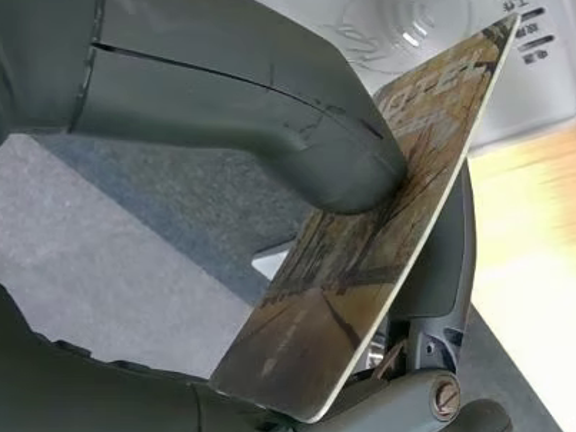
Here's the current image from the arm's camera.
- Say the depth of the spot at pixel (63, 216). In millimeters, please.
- 1887 millimeters
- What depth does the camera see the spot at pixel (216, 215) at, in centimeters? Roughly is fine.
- 168 centimeters
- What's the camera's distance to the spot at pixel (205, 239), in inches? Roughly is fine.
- 70 inches
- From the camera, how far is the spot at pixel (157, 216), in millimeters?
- 1756 millimeters
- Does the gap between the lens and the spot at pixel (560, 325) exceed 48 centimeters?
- nope
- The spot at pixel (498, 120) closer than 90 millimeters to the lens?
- nope
